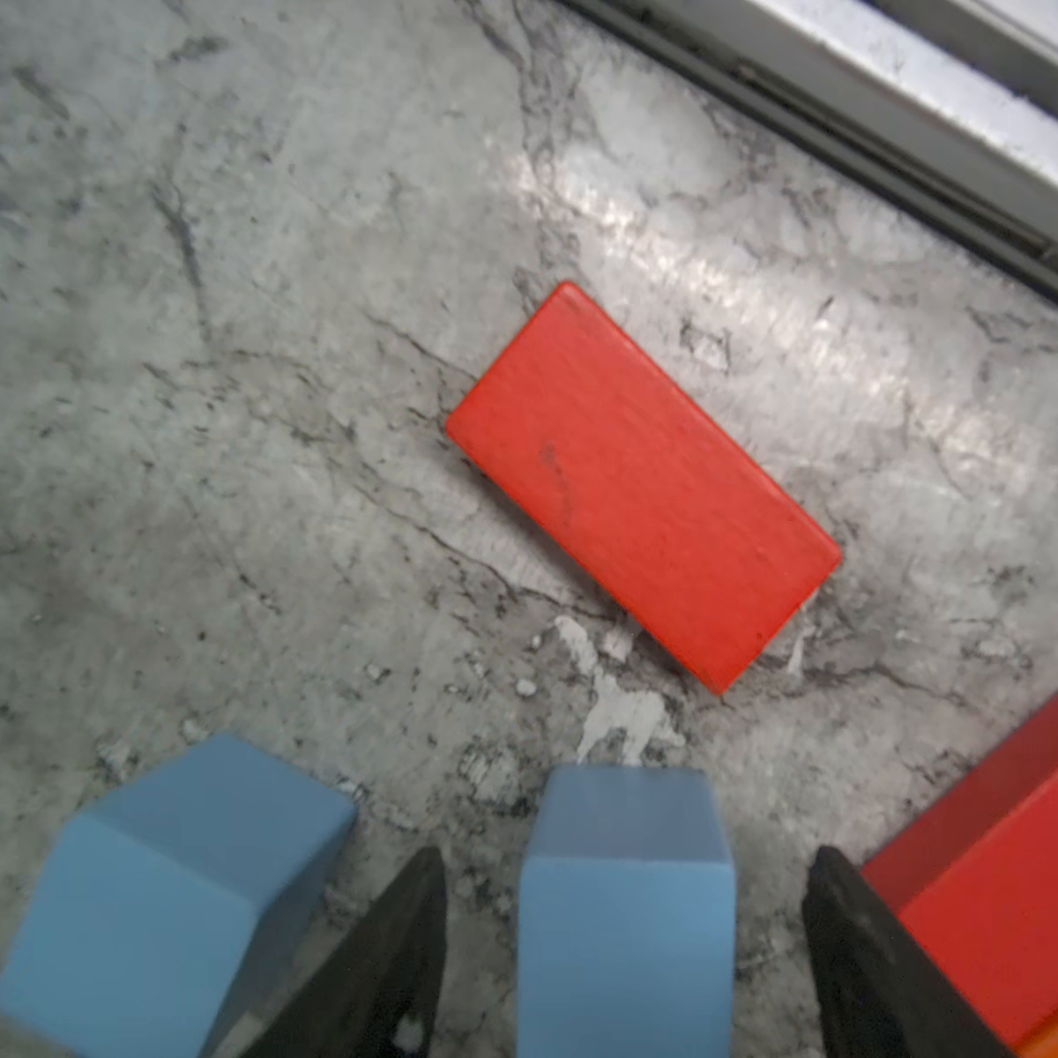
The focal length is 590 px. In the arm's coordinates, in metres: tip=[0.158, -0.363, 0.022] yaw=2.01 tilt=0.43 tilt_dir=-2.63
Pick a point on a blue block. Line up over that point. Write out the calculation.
Blue block: pixel (628, 917)
Where the gripper would land: (616, 874)
Gap right in the picture ≈ 0.003 m
Gap up in the picture ≈ 0.005 m (measured parallel to the ground, though from here the point appears below the landing spot)
Picture right, in the arm's axes = (cos(yaw), sin(yaw)) = (cos(2.01), sin(2.01)) = (-0.425, 0.905)
Picture up, in the arm's axes = (-sin(yaw), cos(yaw)) = (-0.905, -0.425)
Move = gap right · picture right + gap up · picture up = 0.003 · (-0.425, 0.905) + 0.005 · (-0.905, -0.425) = (-0.006, 0.001) m
Goal = tip + move = (0.158, -0.363) + (-0.006, 0.001) = (0.152, -0.362) m
Length of the move = √((-0.006)² + 0.001²) = 0.006 m
Lined up to begin with (within 0.02 m)? 0.006 < 0.02, so yes
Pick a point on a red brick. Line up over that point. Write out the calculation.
Red brick: pixel (1052, 853)
Where the gripper would land: (616, 874)
Gap right in the picture ≈ 0.068 m
Gap up in the picture ≈ 0.006 m
Picture right, in the arm's axes = (cos(yaw), sin(yaw)) = (cos(2.01), sin(2.01)) = (-0.425, 0.905)
Picture up, in the arm's axes = (-sin(yaw), cos(yaw)) = (-0.905, -0.425)
Move = gap right · picture right + gap up · picture up = 0.068 · (-0.425, 0.905) + 0.006 · (-0.905, -0.425) = (-0.034, 0.059) m
Goal = tip + move = (0.158, -0.363) + (-0.034, 0.059) = (0.124, -0.304) m
Length of the move = √((-0.034)² + 0.059²) = 0.068 m
Lined up to begin with (within 0.02 m)? 0.068 ≥ 0.02, so no
